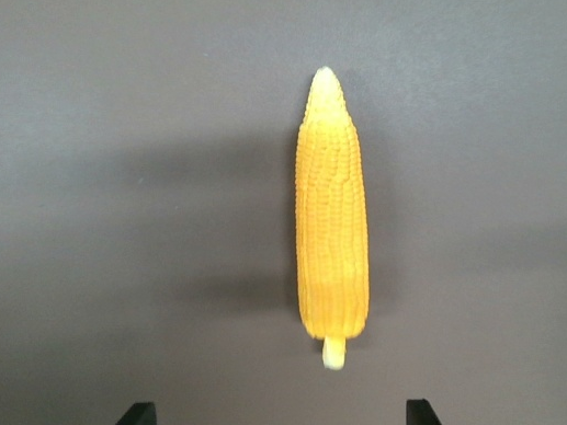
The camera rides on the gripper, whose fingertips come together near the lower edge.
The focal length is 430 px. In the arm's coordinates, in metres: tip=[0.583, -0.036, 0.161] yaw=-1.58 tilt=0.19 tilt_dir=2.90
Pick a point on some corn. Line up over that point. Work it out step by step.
Corn: pixel (332, 217)
Spot straight below the gripper: (301, 281)
Error right in the image ~ 0.022 m
Error up in the image ~ 0.046 m
Image right, in the arm's axes = (cos(yaw), sin(yaw)) = (cos(-1.58), sin(-1.58)) = (-0.009, -1.000)
Image up, in the arm's axes = (-sin(yaw), cos(yaw)) = (1.000, -0.009)
Move = error right * image right + error up * image up = 0.022 * (-0.009, -1.000) + 0.046 * (1.000, -0.009) = (0.046, -0.022) m
Target = tip + move = (0.583, -0.036) + (0.046, -0.022) = (0.629, -0.058) m
Length of the move = sqrt(0.046**2 + (-0.022)**2) = 0.051 m
Lined up to begin with (within 0.02 m)? 0.051 >= 0.02, so no
